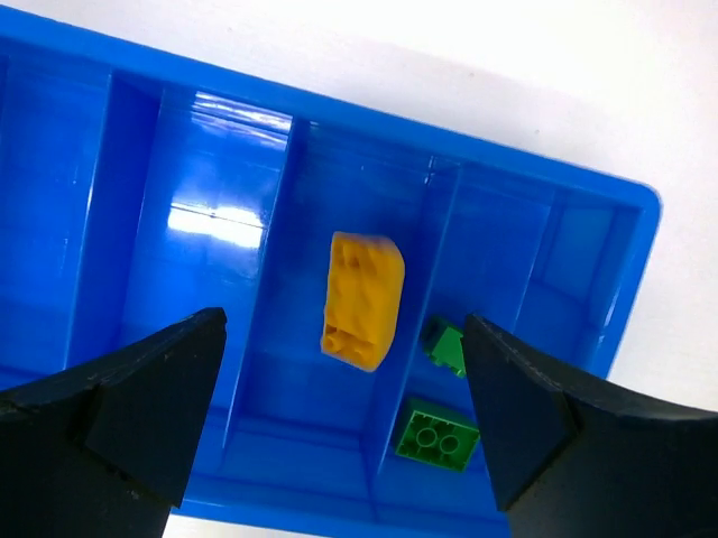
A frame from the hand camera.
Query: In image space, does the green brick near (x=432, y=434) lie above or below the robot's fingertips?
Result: In the photo, the green brick near (x=432, y=434) is below the robot's fingertips.
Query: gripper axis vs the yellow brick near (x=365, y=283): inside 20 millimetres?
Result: nope
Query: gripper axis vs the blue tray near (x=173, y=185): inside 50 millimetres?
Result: nope
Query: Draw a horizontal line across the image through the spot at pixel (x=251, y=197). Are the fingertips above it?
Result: Nope.
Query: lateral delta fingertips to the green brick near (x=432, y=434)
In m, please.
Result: Looks like 0.052 metres right.
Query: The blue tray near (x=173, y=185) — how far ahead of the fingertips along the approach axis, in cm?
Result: Roughly 12.0 centimetres ahead of the tips.
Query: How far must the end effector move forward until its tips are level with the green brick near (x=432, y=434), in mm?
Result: Around 14 millimetres forward.
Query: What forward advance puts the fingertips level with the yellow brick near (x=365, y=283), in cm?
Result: 5.4 centimetres or so.
